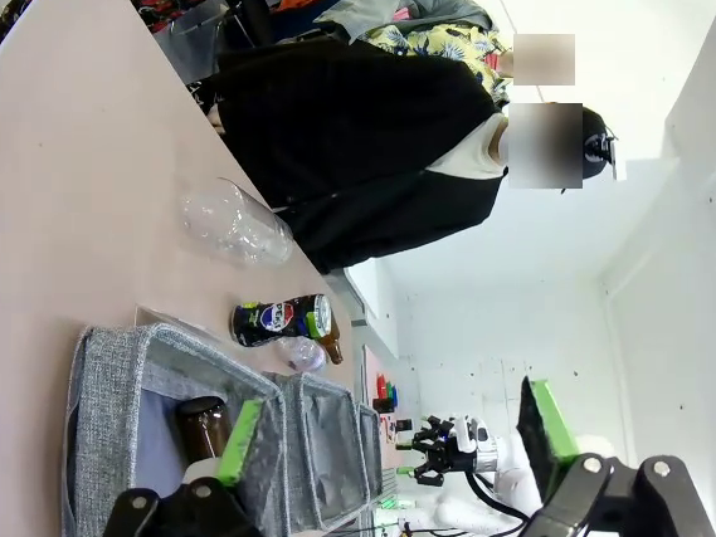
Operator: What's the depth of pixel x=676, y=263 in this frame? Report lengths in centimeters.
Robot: 227.2 centimeters
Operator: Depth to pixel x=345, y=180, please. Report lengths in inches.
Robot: 37.7 inches
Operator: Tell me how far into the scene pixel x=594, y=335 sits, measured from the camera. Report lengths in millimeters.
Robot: 3481 millimeters
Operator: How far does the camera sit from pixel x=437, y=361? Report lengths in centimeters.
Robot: 383.7 centimeters
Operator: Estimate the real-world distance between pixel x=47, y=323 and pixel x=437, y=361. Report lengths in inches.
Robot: 147.5 inches
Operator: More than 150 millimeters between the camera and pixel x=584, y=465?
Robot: No
